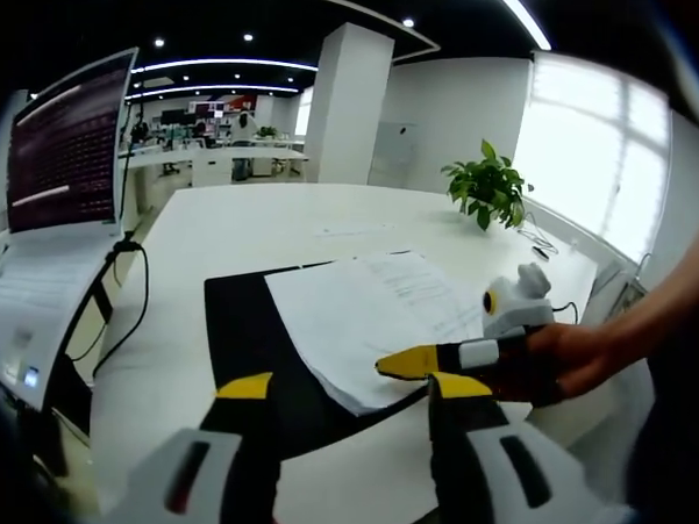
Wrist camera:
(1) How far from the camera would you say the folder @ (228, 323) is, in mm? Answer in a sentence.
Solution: Looking through the camera, the folder @ (228, 323) is about 306 mm away.
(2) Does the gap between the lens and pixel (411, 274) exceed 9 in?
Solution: Yes
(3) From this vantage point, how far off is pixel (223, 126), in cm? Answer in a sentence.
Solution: From where the picture was taken, pixel (223, 126) is about 374.9 cm away.
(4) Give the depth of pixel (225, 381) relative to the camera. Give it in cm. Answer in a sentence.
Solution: Seen from the camera, pixel (225, 381) lies at a depth of 22.9 cm.
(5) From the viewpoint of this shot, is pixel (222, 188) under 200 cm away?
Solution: Yes
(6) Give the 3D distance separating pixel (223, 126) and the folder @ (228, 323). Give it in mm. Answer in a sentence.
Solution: In the real scene, pixel (223, 126) and the folder @ (228, 323) are separated by 4931 mm, point to point.
